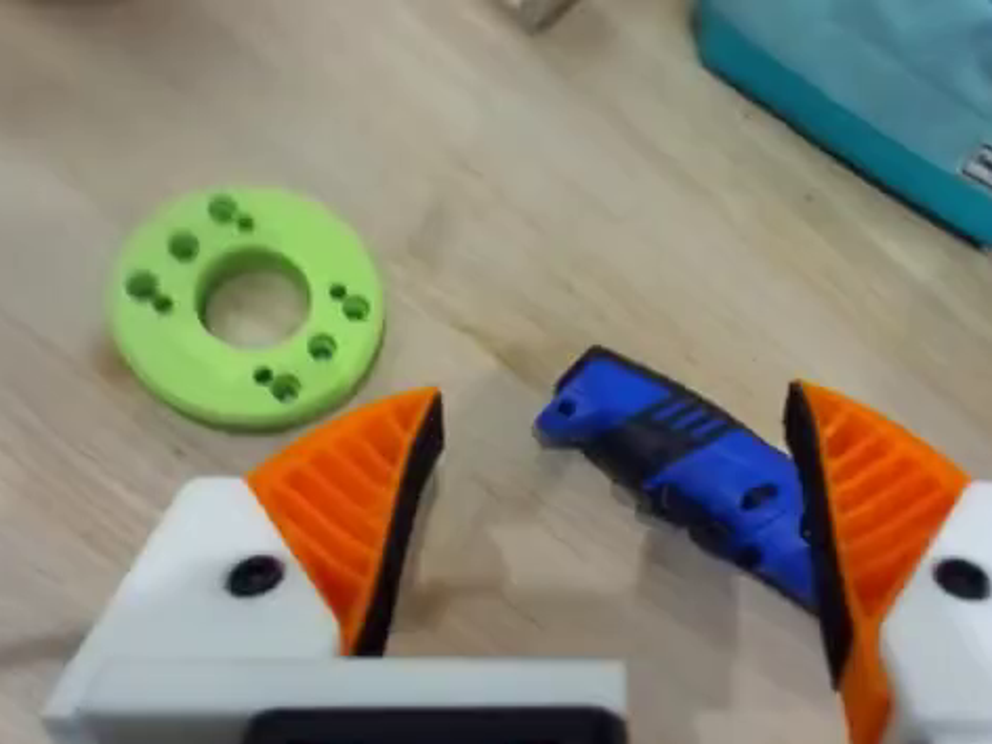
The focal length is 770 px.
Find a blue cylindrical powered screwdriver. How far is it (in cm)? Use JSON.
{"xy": [688, 467], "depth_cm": 29.1}
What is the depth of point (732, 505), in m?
0.289
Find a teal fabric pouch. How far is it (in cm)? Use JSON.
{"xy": [921, 95], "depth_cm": 38.1}
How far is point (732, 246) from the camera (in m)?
0.378
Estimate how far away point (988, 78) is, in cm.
37.1
